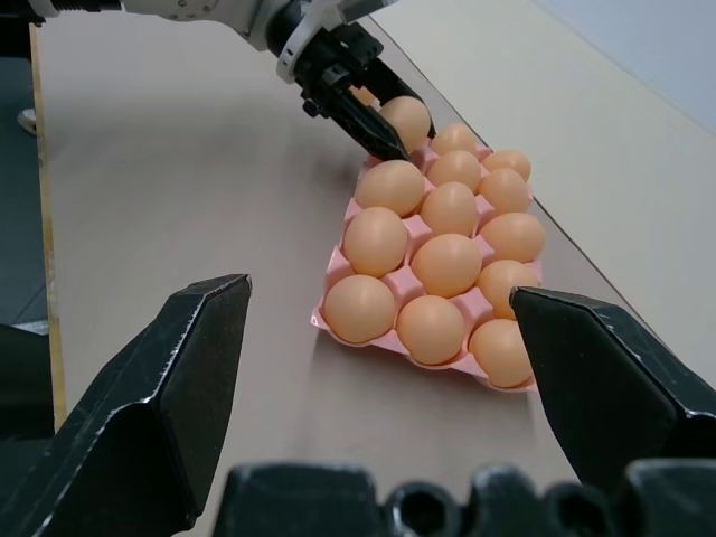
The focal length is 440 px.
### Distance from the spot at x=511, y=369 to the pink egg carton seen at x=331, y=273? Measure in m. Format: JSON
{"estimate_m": 0.114}

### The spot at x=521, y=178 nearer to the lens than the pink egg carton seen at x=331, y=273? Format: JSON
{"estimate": false}

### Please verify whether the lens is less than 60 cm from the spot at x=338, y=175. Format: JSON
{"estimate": true}

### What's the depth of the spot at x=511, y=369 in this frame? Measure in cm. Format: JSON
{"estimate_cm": 24.0}

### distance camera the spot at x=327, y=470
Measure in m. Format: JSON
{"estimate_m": 0.050}

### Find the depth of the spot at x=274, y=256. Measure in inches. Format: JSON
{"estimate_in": 11.9}

